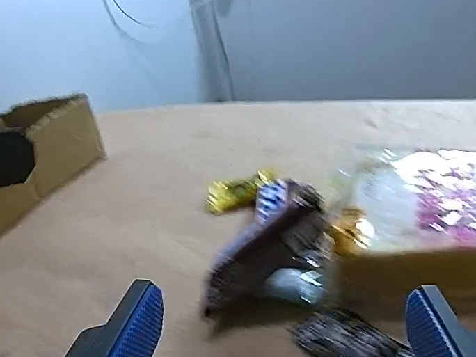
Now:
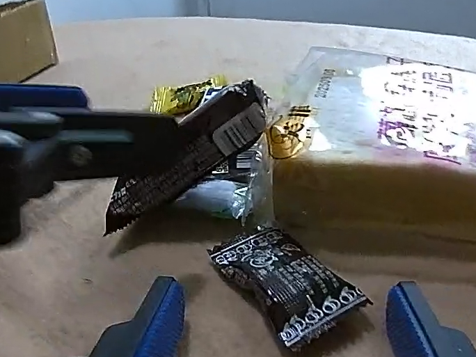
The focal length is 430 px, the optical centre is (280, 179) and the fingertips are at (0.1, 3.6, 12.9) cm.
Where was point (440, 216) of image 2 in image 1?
[471, 282]
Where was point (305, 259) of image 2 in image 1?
[369, 330]
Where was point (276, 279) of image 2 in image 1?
[347, 348]
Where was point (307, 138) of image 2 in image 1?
[361, 233]
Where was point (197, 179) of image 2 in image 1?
[271, 271]
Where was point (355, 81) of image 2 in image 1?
[393, 178]
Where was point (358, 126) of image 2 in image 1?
[400, 218]
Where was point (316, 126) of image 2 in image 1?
[366, 222]
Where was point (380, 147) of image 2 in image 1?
[419, 235]
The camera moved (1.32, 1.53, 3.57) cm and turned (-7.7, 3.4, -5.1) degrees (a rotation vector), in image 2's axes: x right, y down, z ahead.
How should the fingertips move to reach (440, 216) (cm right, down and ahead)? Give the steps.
Same point in image 1: (471, 282)
Lens distortion: too large to triangulate
Depth by eye ~ 13.5 cm
Right of the camera ~ 5.3 cm
Down from the camera ~ 1.2 cm
Offset = (right, down, depth) - fingertips = (5.3, 1.2, 13.5) - (0.1, 3.6, 12.9) = (5.2, -2.4, 0.6) cm
Between the fingers? no
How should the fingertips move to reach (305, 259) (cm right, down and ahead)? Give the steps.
Same point in image 1: (369, 330)
Lens distortion: too large to triangulate
Depth by eye ~ 13.2 cm
Right of the camera = (x - centre x) * depth / focal length = (305 - 280) * 13.2 / 430 = 0.8 cm
Down from the camera = (y - centre y) * depth / focal length = (259 - 179) * 13.2 / 430 = 2.5 cm
Offset = (right, down, depth) - fingertips = (0.8, 2.5, 13.2) - (0.1, 3.6, 12.9) = (0.7, -1.1, 0.3) cm
Between the fingers? maybe
